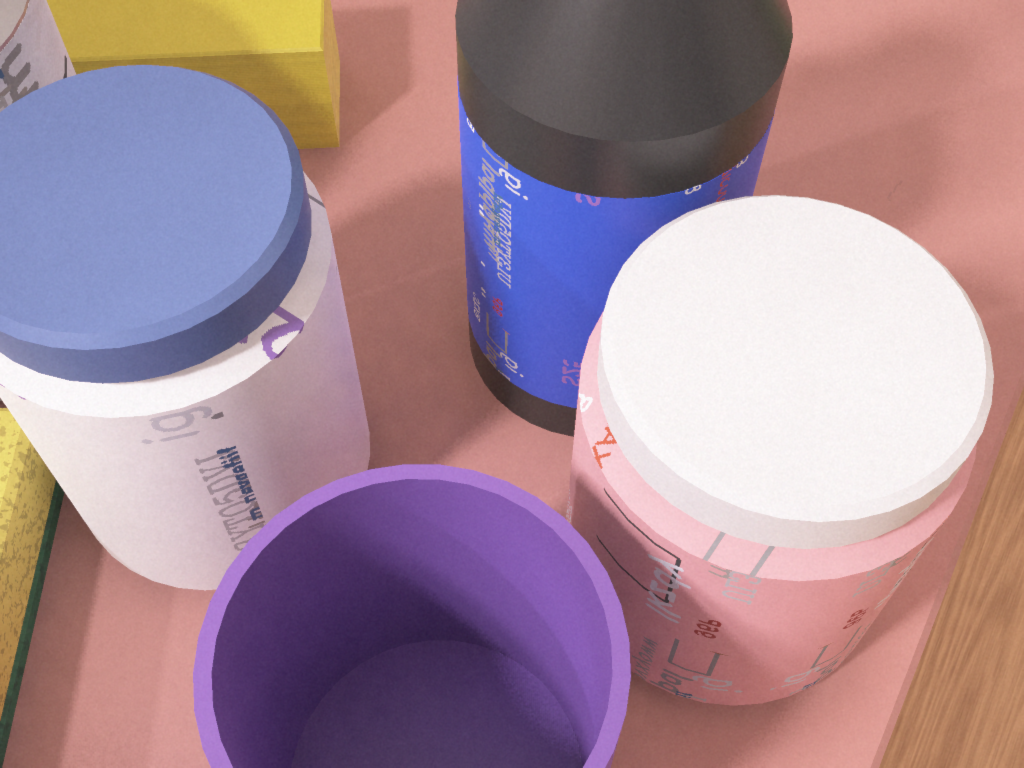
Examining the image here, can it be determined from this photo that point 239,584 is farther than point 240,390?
No

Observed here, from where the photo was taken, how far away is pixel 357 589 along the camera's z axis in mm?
252

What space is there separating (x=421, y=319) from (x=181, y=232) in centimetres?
12.7

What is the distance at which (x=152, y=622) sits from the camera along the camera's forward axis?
295mm

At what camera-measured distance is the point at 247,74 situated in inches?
13.65

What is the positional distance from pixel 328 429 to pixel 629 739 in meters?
0.10

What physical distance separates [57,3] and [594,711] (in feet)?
0.83

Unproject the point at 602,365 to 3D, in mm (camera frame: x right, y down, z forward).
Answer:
(16, -3, 221)

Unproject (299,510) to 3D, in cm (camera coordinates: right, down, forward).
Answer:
(-3.7, 2.2, 21.5)

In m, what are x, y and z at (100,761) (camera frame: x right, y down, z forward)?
(-0.093, 0.086, 0.277)

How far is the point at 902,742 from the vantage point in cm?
101.0

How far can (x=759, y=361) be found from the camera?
0.712 ft

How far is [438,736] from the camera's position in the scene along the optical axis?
0.28 metres

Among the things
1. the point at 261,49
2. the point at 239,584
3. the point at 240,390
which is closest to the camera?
the point at 239,584

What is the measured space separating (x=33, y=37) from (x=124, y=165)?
5.3 centimetres

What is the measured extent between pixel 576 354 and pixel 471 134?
62mm

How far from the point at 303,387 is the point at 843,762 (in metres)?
0.15

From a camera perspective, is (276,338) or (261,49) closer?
(276,338)

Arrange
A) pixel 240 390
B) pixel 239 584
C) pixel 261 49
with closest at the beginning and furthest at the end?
1. pixel 239 584
2. pixel 240 390
3. pixel 261 49

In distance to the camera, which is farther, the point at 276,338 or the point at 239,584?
the point at 276,338

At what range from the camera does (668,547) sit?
0.22 meters

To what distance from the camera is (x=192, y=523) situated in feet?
0.86

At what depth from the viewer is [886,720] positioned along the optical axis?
283 mm
